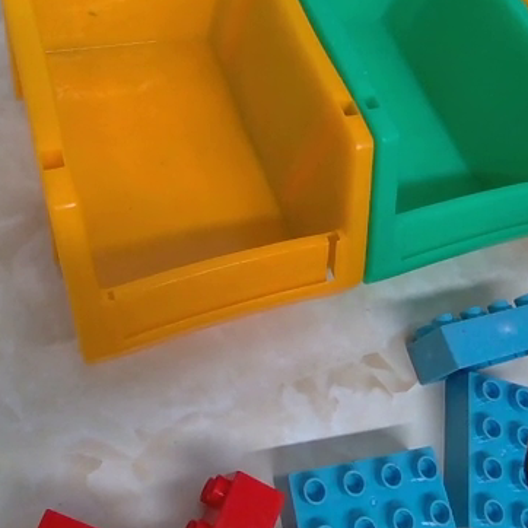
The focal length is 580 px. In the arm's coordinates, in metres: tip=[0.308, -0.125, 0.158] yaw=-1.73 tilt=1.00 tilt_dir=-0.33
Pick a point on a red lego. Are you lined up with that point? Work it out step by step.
Red lego: at (250, 522)
Going straight down, the gripper lands at: (141, 496)
Offset right in the picture ≈ 0.034 m
Offset up in the picture ≈ -0.009 m
Picture right, in the arm's axes = (cos(yaw), sin(yaw)) = (cos(-1.73), sin(-1.73)) = (-0.159, -0.987)
Picture up, in the arm's axes = (-sin(yaw), cos(yaw)) = (0.987, -0.159)
Move = offset right × picture right + offset up × picture up = 0.034 × (-0.159, -0.987) + (-0.009) × (0.987, -0.159) = (-0.014, -0.032) m
New position = tip + move = (0.308, -0.125) + (-0.014, -0.032) = (0.294, -0.157) m
Distance to move = √((-0.014)² + (-0.032)²) = 0.035 m
Lined up (within 0.02 m)? 0.035 ≥ 0.02, so no
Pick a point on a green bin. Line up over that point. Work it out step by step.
Green bin: at (468, 219)
Going straight down, the gripper lands at: (141, 496)
Offset right in the picture ≈ 0.136 m
Offset up in the picture ≈ 0.118 m
Picture right, in the arm's axes = (cos(yaw), sin(yaw)) = (cos(-1.73), sin(-1.73)) = (-0.159, -0.987)
Picture up, in the arm's axes = (-sin(yaw), cos(yaw)) = (0.987, -0.159)
Move = offset right × picture right + offset up × picture up = 0.136 × (-0.159, -0.987) + 0.118 × (0.987, -0.159) = (0.095, -0.153) m
New position = tip + move = (0.308, -0.125) + (0.095, -0.153) = (0.403, -0.278) m
Distance to move = √(0.095² + (-0.153)²) = 0.180 m
Already lined up (within 0.02 m)? 0.180 ≥ 0.02, so no
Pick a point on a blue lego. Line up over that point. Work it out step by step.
Blue lego: at (366, 509)
Going straight down, the gripper lands at: (141, 496)
Offset right in the picture ≈ 0.084 m
Offset up in the picture ≈ -0.004 m
Picture right, in the arm's axes = (cos(yaw), sin(yaw)) = (cos(-1.73), sin(-1.73)) = (-0.159, -0.987)
Picture up, in the arm's axes = (-sin(yaw), cos(yaw)) = (0.987, -0.159)
Move = offset right × picture right + offset up × picture up = 0.084 × (-0.159, -0.987) + (-0.004) × (0.987, -0.159) = (-0.017, -0.082) m
New position = tip + move = (0.308, -0.125) + (-0.017, -0.082) = (0.291, -0.207) m
Distance to move = √((-0.017)² + (-0.082)²) = 0.084 m
Already lined up (within 0.02 m)? 0.084 ≥ 0.02, so no
